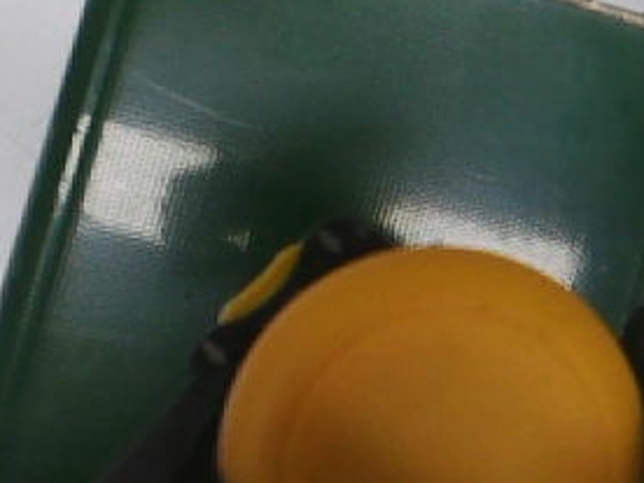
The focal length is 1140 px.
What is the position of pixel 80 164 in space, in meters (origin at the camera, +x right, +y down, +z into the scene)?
(-0.043, -0.014, 0.208)

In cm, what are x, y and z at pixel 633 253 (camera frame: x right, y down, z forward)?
(5.8, 0.2, 20.8)

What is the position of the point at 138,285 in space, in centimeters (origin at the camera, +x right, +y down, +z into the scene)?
(-3.2, 0.8, 20.8)

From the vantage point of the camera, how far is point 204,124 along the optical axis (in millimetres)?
207

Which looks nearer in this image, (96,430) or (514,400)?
(514,400)

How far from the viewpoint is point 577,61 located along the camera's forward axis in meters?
0.21

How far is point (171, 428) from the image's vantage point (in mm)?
110

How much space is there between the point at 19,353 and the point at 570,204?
10.2cm

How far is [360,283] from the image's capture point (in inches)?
4.37

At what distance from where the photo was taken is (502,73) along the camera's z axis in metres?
0.21

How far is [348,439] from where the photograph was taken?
103 mm

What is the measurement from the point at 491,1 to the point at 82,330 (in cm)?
9.4

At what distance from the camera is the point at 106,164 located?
207 millimetres

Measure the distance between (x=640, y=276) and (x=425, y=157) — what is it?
46 mm

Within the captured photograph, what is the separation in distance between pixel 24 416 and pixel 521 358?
127 mm

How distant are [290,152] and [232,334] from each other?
0.139ft

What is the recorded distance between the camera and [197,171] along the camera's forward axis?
207mm

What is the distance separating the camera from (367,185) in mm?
207

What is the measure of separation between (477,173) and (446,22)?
28 mm

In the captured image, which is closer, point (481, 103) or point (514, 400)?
point (514, 400)
